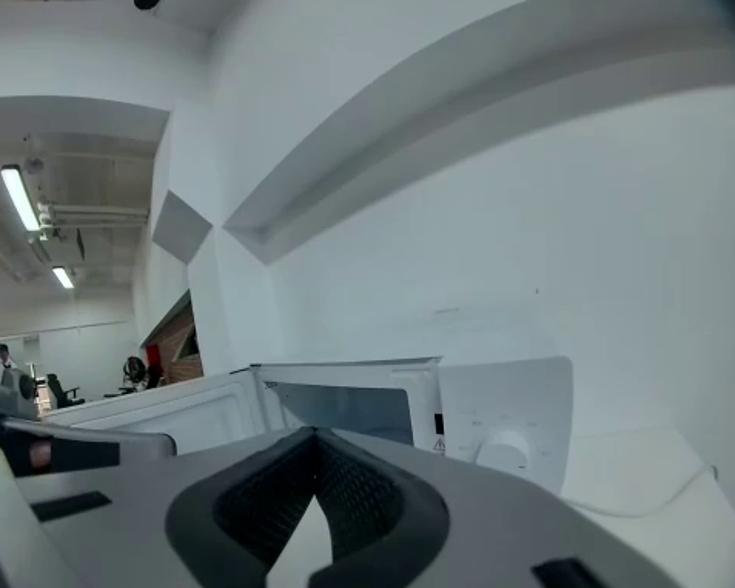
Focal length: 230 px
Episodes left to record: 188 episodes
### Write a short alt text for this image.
Wide-angle gripper view of a white microwave standing open beside a white wall.

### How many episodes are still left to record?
188 episodes

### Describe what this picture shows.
A gripper with dark textured fingers is in front of an open white microwave against a white wall, with a room with ceiling lights and office chairs visible at the left.

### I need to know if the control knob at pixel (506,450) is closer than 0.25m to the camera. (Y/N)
Y

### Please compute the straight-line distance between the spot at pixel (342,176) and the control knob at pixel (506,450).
I'd say 0.646m.

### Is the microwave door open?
Yes, the microwave door is swung open.

